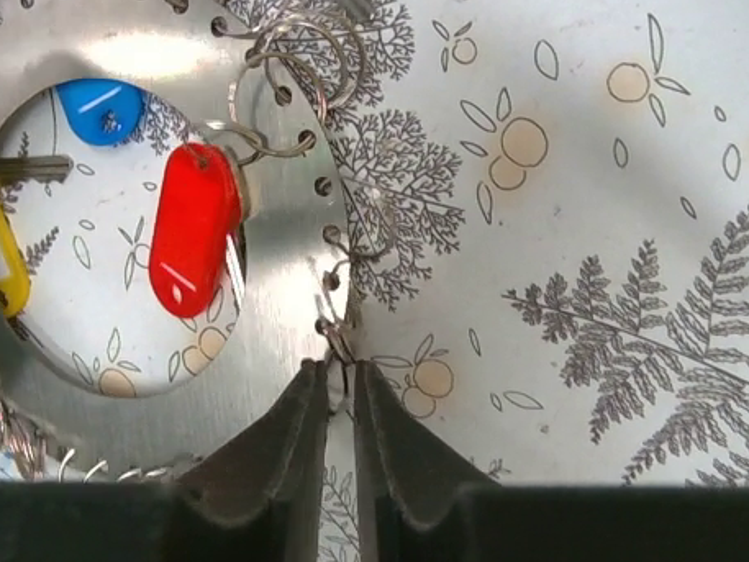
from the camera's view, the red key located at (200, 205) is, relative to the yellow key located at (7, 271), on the right.
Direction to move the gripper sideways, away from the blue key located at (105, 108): right.
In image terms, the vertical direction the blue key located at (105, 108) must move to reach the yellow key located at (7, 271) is down.
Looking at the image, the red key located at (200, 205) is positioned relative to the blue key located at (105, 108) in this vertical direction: down.
